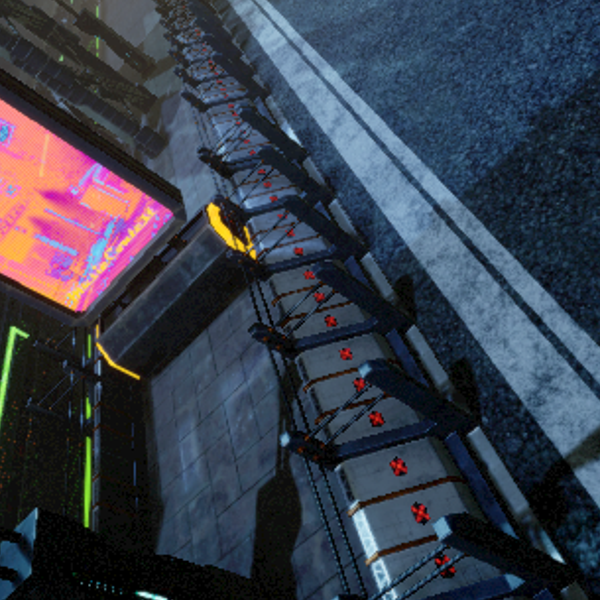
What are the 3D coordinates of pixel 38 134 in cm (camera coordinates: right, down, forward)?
(-663, -419, 1488)

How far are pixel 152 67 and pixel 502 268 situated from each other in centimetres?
1359

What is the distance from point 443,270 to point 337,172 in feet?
8.42

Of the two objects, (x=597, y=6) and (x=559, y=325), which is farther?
(x=597, y=6)

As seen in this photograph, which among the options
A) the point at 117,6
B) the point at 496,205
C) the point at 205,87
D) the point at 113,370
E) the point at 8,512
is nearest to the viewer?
the point at 496,205

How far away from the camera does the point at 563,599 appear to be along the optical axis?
179 inches

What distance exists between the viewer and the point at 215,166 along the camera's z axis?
28.2 ft

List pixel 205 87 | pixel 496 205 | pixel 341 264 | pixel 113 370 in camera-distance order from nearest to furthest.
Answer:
pixel 496 205, pixel 341 264, pixel 113 370, pixel 205 87

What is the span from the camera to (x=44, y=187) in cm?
1361

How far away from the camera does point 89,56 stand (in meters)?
13.9

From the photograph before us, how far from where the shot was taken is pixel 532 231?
5.85m

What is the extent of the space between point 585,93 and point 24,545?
6.08 meters

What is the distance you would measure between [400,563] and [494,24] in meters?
5.97

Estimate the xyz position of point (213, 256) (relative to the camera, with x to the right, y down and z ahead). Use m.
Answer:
(-1.14, -0.60, 8.09)

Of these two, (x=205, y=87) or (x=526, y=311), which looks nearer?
(x=526, y=311)

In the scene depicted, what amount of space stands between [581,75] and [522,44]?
1.03 m

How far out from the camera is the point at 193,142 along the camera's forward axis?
40.2 feet

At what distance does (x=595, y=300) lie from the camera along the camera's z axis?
520cm

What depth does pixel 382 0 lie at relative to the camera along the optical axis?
949 centimetres

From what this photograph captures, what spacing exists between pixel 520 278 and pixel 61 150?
42.7ft

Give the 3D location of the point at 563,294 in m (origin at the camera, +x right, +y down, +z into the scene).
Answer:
(2.10, -0.11, 5.40)

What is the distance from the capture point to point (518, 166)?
6253 mm

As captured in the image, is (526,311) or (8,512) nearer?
(526,311)
